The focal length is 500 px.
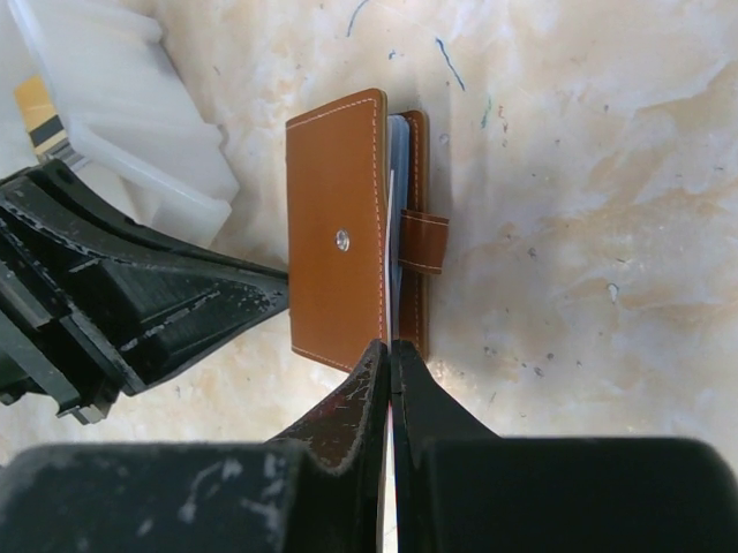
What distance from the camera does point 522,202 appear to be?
6.88 inches

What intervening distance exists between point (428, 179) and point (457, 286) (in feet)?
0.146

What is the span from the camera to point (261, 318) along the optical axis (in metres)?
0.242

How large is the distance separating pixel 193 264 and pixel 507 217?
13.4cm

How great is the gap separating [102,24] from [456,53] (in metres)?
0.209

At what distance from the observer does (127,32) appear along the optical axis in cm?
29.4

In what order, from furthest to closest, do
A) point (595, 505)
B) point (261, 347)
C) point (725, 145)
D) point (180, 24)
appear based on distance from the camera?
1. point (180, 24)
2. point (261, 347)
3. point (725, 145)
4. point (595, 505)

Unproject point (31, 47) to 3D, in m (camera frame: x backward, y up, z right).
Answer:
(-0.241, 0.106, -0.155)

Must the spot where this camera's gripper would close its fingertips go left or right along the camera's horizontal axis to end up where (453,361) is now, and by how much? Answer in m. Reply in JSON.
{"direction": "right", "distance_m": 0.027}

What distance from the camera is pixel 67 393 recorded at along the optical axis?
0.207 m

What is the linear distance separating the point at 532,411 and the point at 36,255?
0.652ft

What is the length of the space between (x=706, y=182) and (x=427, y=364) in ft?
0.396

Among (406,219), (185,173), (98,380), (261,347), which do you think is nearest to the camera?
(406,219)

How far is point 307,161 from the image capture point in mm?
209

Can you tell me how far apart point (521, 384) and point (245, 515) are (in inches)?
6.52

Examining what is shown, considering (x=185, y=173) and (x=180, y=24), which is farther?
(x=180, y=24)

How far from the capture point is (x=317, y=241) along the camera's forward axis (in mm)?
208

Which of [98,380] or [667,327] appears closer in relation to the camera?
[667,327]

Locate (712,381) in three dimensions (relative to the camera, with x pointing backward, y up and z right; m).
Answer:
(-0.141, -0.032, 0.103)

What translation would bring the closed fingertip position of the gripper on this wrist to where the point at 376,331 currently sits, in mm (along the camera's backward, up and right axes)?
(-35, 1, -5)

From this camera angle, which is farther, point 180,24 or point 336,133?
point 180,24

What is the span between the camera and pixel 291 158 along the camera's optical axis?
0.219m

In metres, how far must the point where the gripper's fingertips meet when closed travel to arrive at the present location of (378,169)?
0.064

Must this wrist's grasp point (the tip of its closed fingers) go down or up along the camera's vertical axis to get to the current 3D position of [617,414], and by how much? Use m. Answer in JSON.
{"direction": "down", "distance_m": 0.025}

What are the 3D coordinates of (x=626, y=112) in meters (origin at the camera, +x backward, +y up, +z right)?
(-0.150, 0.052, 0.081)

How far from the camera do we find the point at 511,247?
0.179m

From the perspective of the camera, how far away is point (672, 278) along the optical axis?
0.476ft
